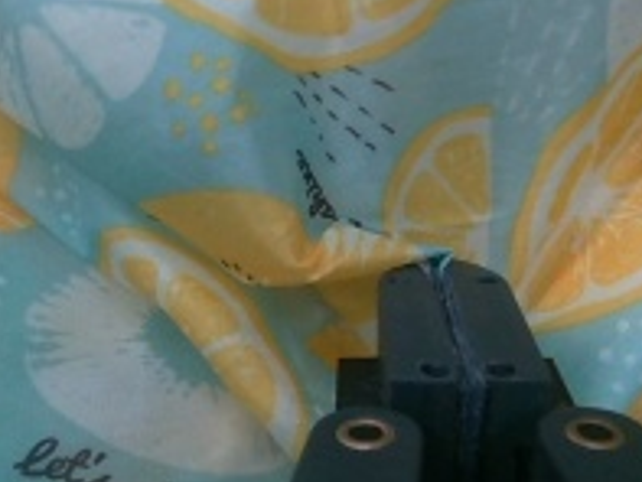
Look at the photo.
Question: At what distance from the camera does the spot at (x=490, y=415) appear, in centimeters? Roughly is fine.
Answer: roughly 8 centimetres

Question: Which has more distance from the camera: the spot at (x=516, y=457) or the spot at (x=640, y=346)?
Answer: the spot at (x=640, y=346)

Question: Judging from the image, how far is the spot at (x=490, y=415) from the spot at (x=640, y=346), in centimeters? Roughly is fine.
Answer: roughly 4 centimetres

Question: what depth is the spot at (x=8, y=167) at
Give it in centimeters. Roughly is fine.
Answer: roughly 12 centimetres

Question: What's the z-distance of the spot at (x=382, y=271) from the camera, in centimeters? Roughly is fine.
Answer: roughly 11 centimetres

